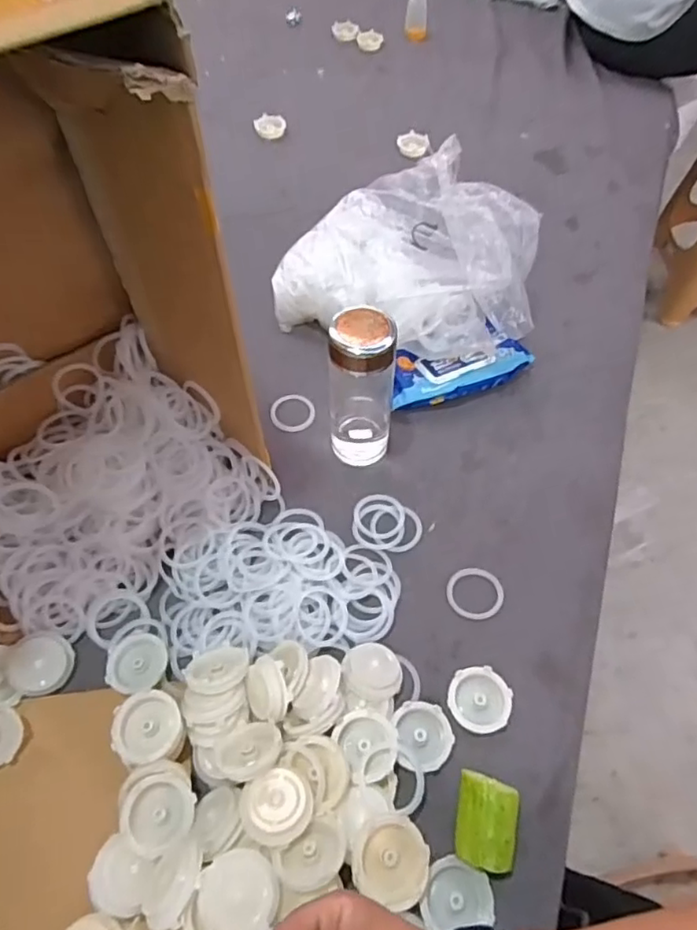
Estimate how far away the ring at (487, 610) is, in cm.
63.6
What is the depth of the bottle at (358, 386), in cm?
66.1
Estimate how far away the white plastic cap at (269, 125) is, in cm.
113.4
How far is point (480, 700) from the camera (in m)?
0.566
